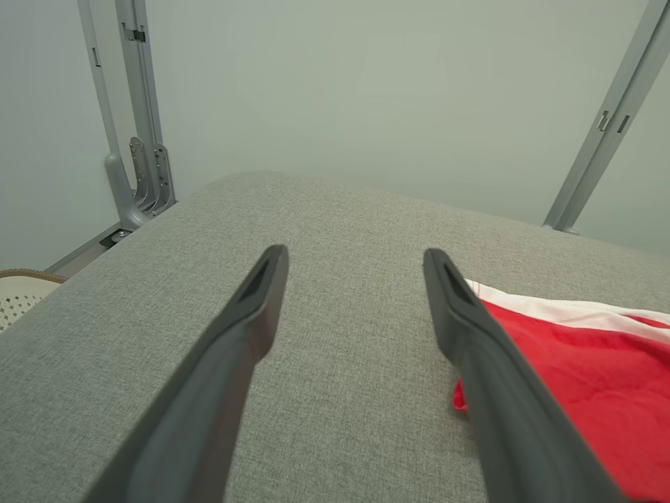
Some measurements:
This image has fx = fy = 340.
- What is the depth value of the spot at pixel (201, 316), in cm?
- Close to 24.5 cm.
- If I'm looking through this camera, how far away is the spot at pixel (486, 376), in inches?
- The depth is 2.8 in.
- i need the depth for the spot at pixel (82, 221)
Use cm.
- Depth: 66.6 cm.
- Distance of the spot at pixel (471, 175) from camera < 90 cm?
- yes
